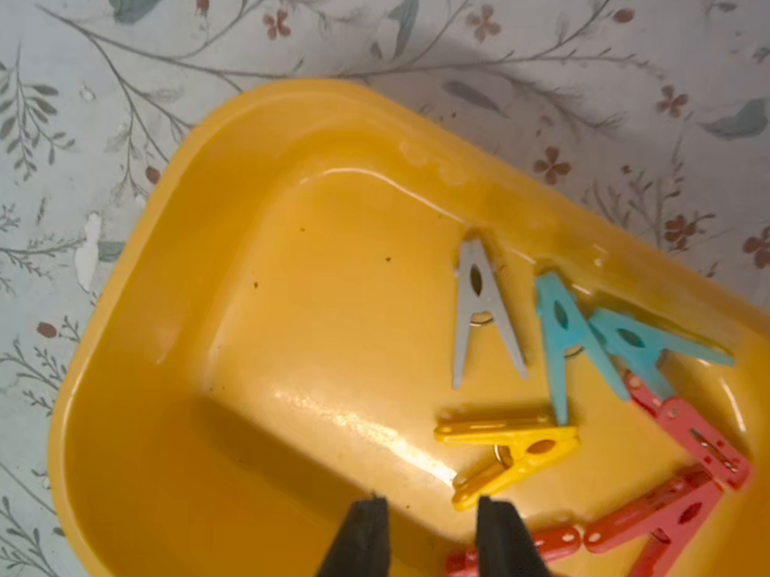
how much further does the gripper need to advance to be level with the yellow clothespin at pixel column 527, row 442
=> About 8.9 cm.
Lateral offset, tool tip to the grey clothespin at pixel column 480, row 299?
=> Close to 1.8 cm right.
Looking at the gripper, is the yellow clothespin at pixel column 527, row 442 off to its left or its right?
=> Right, judging by the image.
